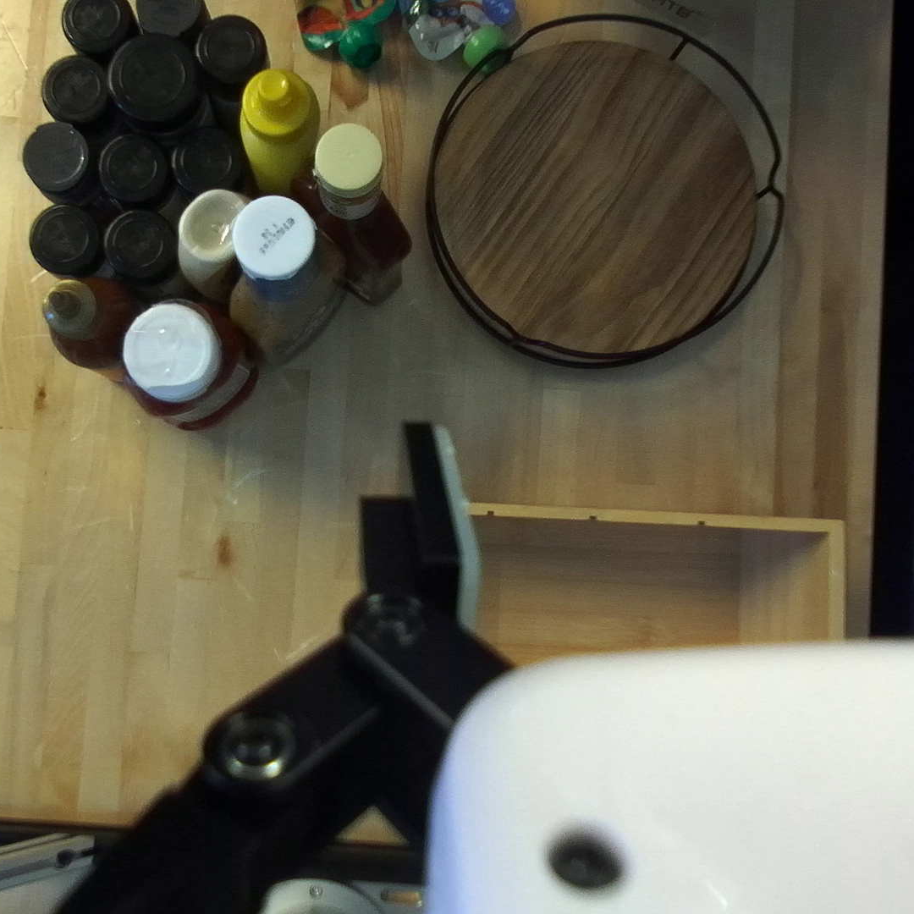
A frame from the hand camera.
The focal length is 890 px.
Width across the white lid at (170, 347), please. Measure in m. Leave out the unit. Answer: 0.055
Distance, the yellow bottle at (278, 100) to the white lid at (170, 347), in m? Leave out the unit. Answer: 0.152
